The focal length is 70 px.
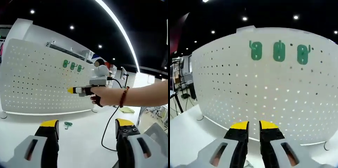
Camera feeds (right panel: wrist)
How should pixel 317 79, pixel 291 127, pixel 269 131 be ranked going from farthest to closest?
pixel 291 127 → pixel 317 79 → pixel 269 131

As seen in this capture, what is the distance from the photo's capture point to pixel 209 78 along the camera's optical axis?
232 mm

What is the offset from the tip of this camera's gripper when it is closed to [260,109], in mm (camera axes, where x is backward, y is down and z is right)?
(-64, 8, 5)

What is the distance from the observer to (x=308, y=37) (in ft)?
0.347

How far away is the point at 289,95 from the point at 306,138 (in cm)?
20.7

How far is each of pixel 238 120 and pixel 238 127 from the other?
17.5 centimetres

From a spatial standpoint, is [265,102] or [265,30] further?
[265,102]

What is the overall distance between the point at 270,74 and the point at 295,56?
70 mm

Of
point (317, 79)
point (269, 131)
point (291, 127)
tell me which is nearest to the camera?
point (269, 131)

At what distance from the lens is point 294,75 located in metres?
0.140

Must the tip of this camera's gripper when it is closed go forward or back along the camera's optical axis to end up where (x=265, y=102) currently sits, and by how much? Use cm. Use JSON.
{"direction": "forward", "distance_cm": 5.3}

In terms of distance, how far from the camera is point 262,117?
0.195 metres

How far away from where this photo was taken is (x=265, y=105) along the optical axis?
0.596ft

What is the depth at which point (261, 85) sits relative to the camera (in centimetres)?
17.2

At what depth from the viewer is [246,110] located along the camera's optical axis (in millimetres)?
208

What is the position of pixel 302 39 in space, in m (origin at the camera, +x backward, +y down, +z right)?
(-0.113, -0.099, 0.104)

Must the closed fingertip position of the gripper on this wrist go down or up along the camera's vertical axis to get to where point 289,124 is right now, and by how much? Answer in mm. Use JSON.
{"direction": "down", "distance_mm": 57}

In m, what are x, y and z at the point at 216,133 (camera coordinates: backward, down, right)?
(-0.247, 0.221, -0.172)

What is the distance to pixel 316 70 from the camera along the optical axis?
0.119 m

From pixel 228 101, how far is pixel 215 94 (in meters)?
0.064

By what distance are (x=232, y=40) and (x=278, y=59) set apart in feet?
0.417

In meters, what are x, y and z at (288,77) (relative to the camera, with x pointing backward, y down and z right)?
(-0.147, -0.014, 0.074)

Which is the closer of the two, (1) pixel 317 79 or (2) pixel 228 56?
(1) pixel 317 79

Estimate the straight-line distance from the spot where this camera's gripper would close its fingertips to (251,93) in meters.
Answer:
0.073

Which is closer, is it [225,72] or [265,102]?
[265,102]

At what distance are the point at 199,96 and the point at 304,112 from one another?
1.447ft

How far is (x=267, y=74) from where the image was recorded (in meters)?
0.161
